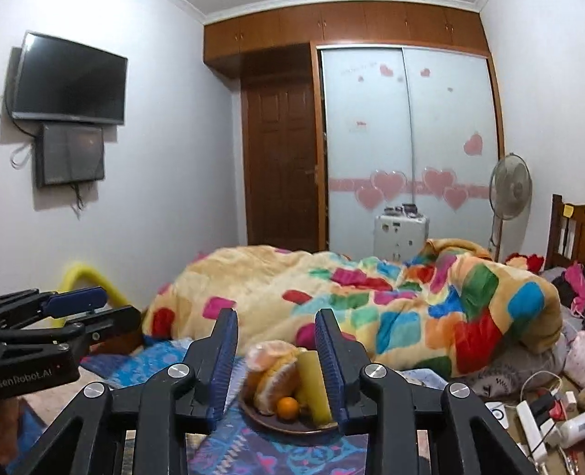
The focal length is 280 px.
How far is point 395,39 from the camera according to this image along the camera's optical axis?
5.850 ft

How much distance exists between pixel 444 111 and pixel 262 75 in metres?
1.90

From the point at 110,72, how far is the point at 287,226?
2232mm

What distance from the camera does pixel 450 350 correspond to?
569mm

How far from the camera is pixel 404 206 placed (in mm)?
1903

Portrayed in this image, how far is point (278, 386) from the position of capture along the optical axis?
14.14 inches

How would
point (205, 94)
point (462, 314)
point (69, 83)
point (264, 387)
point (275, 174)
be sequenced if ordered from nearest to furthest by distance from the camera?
point (264, 387) → point (462, 314) → point (69, 83) → point (205, 94) → point (275, 174)

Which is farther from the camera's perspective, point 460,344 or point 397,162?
point 397,162

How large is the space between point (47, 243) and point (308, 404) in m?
1.33

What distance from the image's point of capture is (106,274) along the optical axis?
1.34 m

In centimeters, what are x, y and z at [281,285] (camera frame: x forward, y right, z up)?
(93.0, -3.7, -15.7)

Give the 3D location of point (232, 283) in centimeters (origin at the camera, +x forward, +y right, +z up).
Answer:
(90.7, -19.5, -15.1)

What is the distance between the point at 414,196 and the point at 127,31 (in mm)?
2386

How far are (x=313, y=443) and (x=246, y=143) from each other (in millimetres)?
2983

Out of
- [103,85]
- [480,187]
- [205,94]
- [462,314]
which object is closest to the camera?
[462,314]

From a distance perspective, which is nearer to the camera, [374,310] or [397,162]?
[374,310]

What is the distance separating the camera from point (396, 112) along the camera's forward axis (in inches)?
77.56

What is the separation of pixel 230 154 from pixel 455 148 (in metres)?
2.19

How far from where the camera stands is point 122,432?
6.0 centimetres

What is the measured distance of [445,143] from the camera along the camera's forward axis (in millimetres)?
1906

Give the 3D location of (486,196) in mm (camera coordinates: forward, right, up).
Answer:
(1878, 1561, 344)

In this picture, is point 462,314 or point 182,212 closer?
point 462,314

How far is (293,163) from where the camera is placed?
9.366 ft
